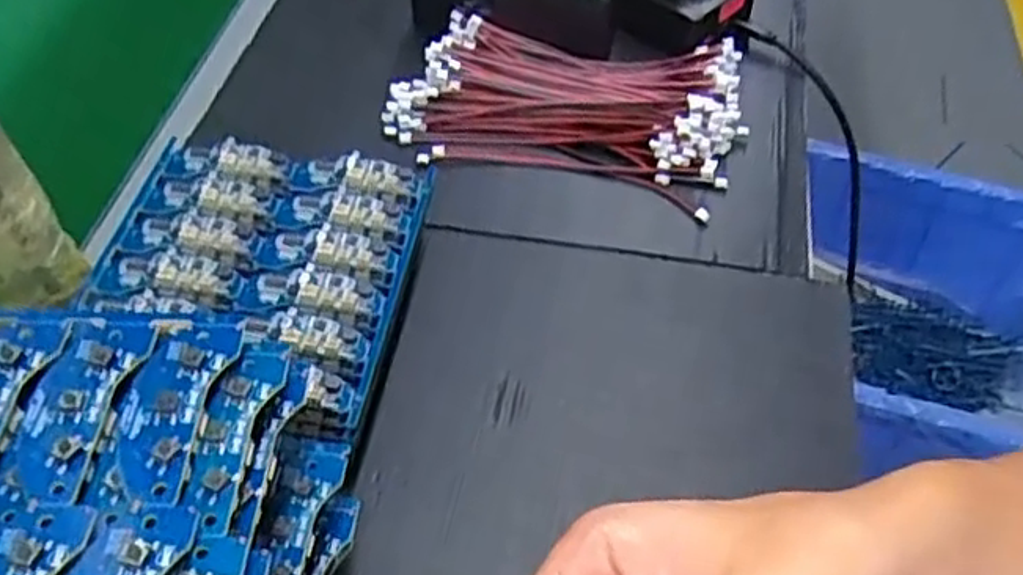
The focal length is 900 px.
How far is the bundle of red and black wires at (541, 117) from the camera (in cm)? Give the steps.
Opposite edges: (389, 88), (727, 161)
True size ≈ 20.9 cm
Size in pixels = sqrt((727 - 389)^2 + (161 - 88)^2) = 346 px
Distance from the camera = focal length * true size / size in pixels = 900 * 20.9 / 346 = 54.4 cm
